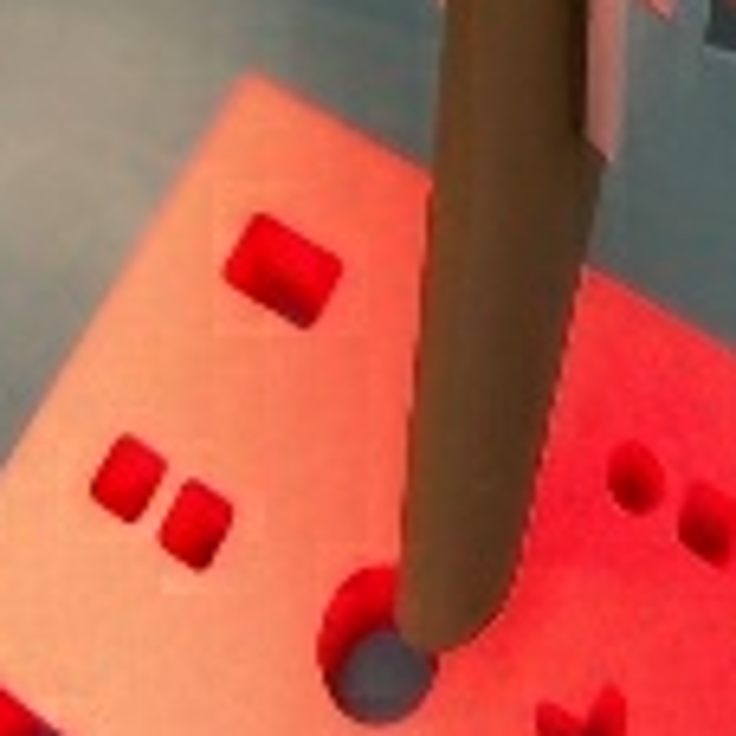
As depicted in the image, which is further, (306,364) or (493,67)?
(306,364)

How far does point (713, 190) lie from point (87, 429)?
0.829 feet

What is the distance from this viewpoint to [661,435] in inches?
12.48

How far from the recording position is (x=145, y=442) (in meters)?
0.33

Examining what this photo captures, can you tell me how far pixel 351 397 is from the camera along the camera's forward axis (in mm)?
327

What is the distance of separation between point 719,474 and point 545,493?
0.06m

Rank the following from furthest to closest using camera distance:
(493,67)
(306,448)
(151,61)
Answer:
(151,61) → (306,448) → (493,67)

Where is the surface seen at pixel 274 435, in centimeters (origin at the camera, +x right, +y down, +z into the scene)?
(-2.8, 1.5, 32.4)

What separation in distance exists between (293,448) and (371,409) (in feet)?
0.08

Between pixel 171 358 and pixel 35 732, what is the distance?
9.5 centimetres

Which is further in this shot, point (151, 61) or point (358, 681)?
point (151, 61)

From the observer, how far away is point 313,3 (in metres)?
0.45

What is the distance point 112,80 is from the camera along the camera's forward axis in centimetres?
43.6

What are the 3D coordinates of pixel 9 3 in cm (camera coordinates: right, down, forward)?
(-15.5, -12.1, 45.3)

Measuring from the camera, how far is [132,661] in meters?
0.30

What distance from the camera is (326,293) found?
14.28 inches

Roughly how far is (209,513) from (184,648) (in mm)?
36

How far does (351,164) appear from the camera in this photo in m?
0.36

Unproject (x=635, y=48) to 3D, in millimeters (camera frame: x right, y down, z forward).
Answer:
(33, -30, 120)

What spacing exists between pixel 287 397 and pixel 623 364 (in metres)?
0.11

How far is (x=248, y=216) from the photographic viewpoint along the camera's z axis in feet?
1.15

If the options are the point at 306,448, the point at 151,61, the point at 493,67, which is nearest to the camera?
the point at 493,67
